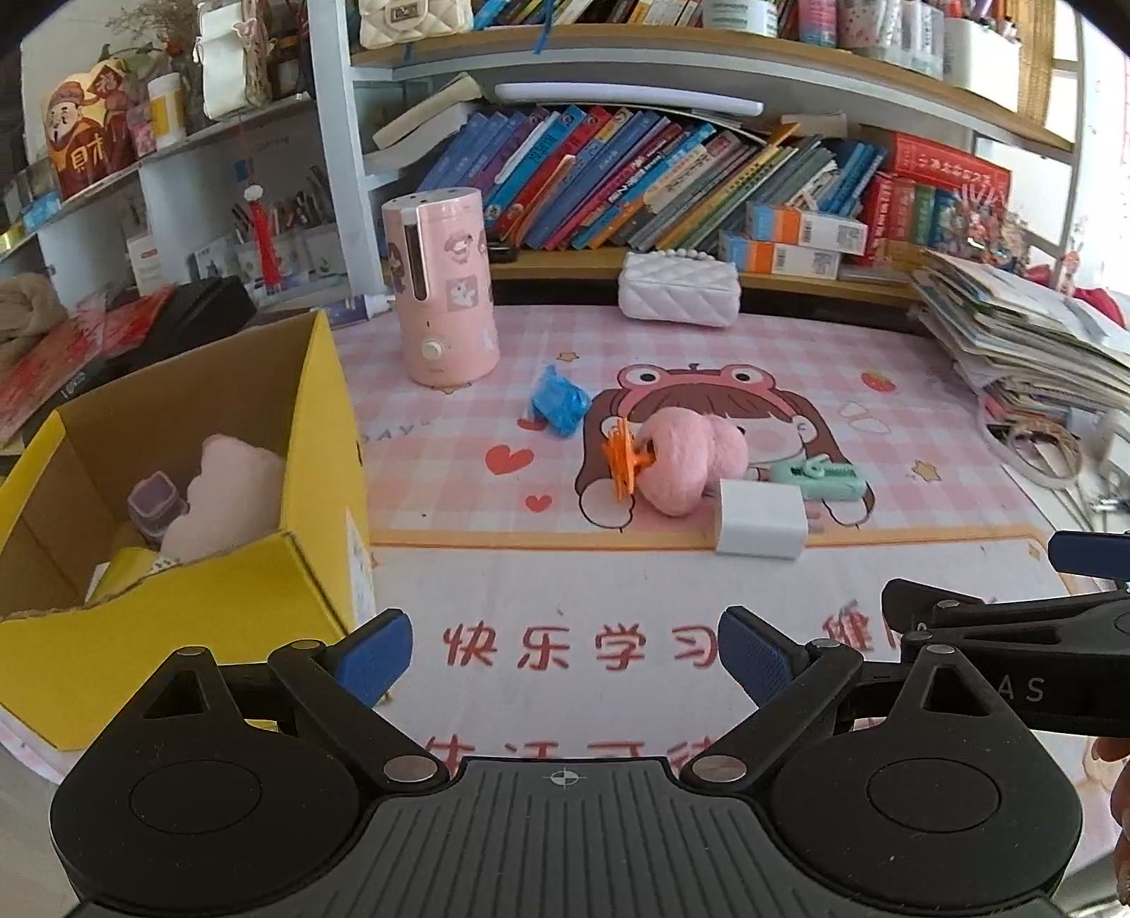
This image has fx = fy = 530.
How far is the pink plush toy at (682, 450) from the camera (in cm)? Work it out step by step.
Actual size ~ 5.4 cm
Endpoints: (655, 411), (707, 486)
Size in pixels = sqrt((707 - 655)**2 + (486 - 411)**2) = 91 px
Distance = focal length * actual size / size in pixels = 530 * 5.4 / 91 = 31.5 cm
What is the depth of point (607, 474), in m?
0.351
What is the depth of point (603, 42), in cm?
41.9
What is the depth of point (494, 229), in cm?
60.6
